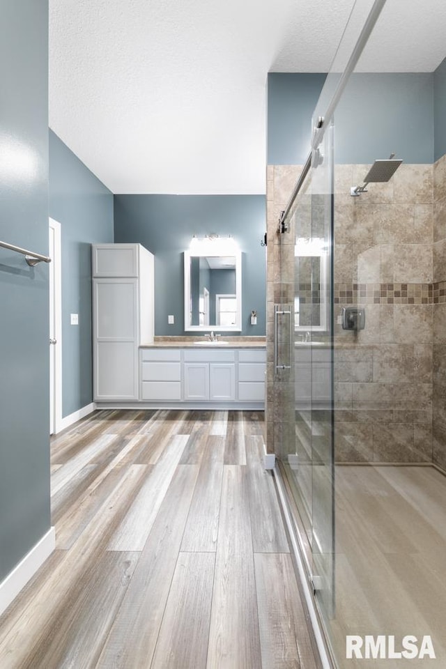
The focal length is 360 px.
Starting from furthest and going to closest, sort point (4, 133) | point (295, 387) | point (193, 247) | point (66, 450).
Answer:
point (193, 247) > point (66, 450) > point (295, 387) > point (4, 133)

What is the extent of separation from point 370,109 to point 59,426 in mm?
3508

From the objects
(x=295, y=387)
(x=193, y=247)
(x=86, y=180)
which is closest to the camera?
(x=295, y=387)

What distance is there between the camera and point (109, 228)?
4.67 meters

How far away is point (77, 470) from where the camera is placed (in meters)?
2.51

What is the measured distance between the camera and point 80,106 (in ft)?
9.38

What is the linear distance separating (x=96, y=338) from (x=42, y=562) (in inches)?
116

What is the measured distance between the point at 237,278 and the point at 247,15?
114 inches

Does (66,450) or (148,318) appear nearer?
(66,450)

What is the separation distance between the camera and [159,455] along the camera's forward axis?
9.23 feet

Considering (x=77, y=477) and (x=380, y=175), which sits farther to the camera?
(x=77, y=477)

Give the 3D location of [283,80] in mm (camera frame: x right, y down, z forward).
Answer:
(427, -1779, 2527)

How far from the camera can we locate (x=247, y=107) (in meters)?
2.87

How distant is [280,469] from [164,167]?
332cm

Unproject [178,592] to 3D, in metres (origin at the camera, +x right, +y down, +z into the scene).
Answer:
(-0.17, 0.97, 1.35)

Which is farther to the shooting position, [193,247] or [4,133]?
[193,247]

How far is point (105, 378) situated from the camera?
4227mm

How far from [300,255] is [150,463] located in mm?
1851

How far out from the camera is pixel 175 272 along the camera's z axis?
4.80 metres

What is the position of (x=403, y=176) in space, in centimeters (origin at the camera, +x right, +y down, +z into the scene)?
(30, -27, 61)

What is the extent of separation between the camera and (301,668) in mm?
1043

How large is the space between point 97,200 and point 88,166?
405 mm

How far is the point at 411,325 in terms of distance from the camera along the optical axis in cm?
59
